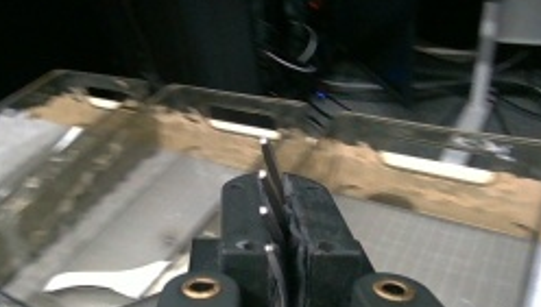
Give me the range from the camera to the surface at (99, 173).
Somewhere near 0.45 m.
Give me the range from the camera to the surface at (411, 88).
Somewhere near 1.60 m.
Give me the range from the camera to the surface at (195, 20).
Somewhere near 1.41 m.
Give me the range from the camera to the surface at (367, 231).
Somewhere near 0.38 m.
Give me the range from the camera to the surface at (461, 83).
Somewhere near 1.76 m.
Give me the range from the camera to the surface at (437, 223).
Somewhere near 0.38 m.
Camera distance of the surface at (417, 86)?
It's about 1.78 m away.
